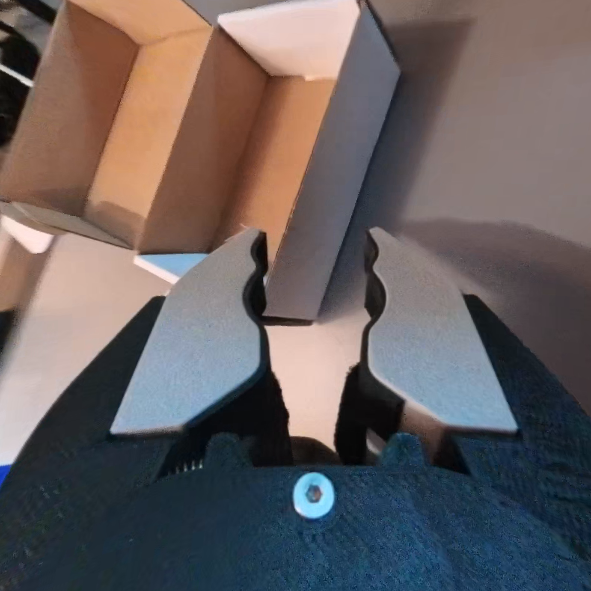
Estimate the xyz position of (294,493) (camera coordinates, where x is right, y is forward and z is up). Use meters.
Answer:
(0.000, 0.054, -0.028)

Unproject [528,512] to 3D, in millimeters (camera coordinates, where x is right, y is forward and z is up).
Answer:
(33, 50, -30)

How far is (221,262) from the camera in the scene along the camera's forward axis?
0.351 feet

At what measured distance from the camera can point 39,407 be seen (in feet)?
1.214

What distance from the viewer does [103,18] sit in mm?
237

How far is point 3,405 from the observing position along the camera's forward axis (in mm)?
415

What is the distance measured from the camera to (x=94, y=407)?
7.1 cm

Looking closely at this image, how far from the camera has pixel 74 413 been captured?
0.230ft

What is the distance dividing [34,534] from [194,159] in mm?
208

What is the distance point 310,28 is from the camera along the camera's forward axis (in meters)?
0.165

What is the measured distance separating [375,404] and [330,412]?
0.122 metres

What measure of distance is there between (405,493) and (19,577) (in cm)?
5.2

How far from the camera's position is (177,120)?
0.699 ft

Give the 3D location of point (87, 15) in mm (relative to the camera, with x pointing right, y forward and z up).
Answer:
(-148, 236, 202)

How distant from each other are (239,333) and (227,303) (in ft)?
0.037

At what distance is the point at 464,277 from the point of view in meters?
0.156
